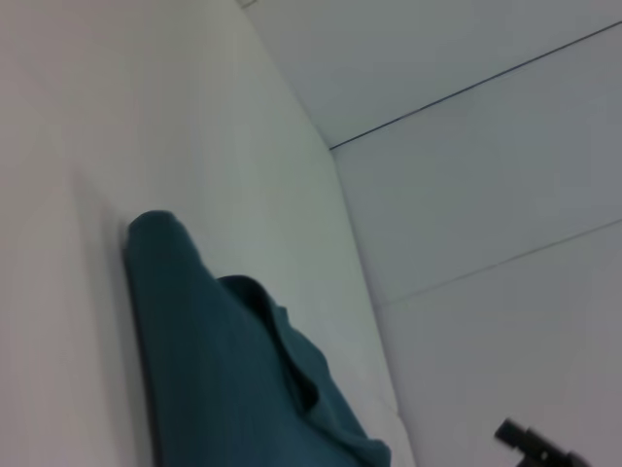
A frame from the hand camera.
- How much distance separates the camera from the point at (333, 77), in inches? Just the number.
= 42.5
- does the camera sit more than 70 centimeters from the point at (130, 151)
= no
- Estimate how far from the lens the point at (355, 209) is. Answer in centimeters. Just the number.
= 113.4
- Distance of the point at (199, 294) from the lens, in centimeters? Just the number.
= 33.0
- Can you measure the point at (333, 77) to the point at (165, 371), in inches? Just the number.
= 33.7
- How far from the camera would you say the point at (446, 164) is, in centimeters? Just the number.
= 108.0
